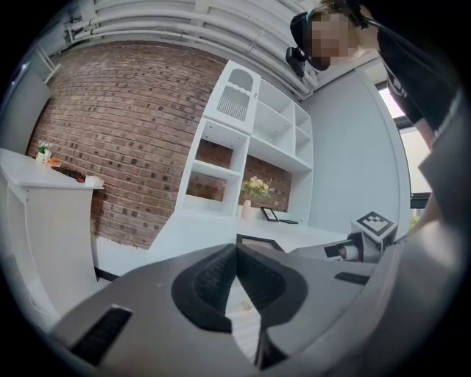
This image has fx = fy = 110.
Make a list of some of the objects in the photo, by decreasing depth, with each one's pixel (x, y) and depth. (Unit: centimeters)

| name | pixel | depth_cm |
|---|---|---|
| black picture frame | [266, 211] | 88.4 |
| small potted plant | [255, 187] | 75.9 |
| pink vase | [246, 206] | 73.7 |
| white shelf cabinet | [243, 113] | 60.4 |
| black picture frame | [240, 238] | 26.7 |

